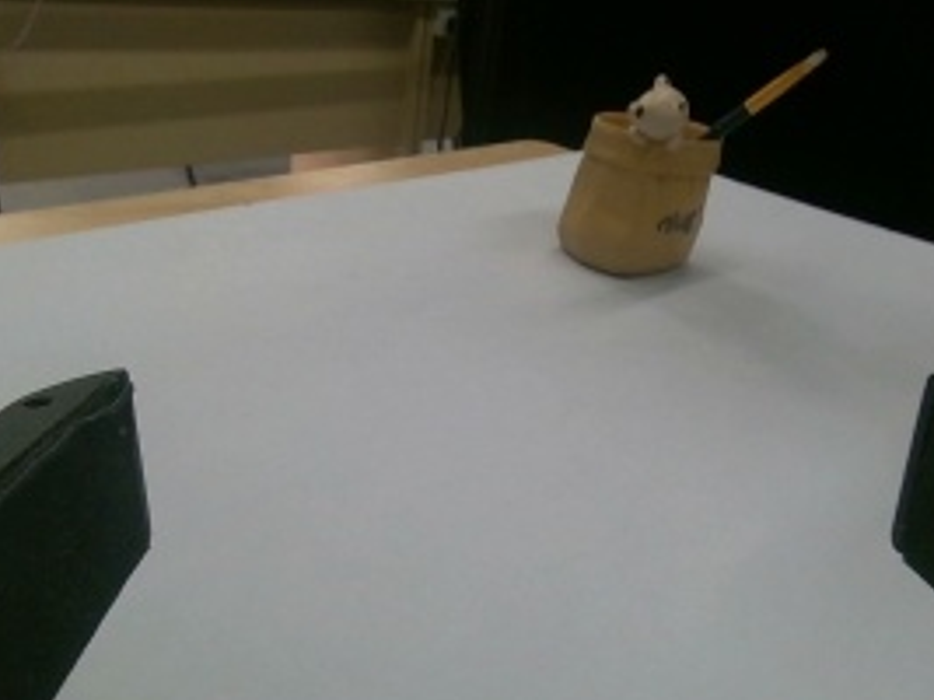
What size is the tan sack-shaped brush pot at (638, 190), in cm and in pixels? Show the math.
Real span ≈ 7.4 cm
Opposite edges: (612, 274), (657, 141)
Span in pixels = √((657 − 612)² + (274 − 141)²) = 140 px
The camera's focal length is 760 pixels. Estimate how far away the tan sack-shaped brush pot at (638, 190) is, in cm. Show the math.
Distance from the camera = focal length × real span / span in pixels = 760 × 7.4 / 140 = 40.2 cm
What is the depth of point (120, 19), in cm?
145.2
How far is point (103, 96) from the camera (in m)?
1.499
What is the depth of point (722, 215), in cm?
55.4
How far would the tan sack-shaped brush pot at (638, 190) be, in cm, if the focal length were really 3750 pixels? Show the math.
Distance from the camera = focal length × real span / span in pixels = 3750 × 7.4 / 140 = 198.2 cm
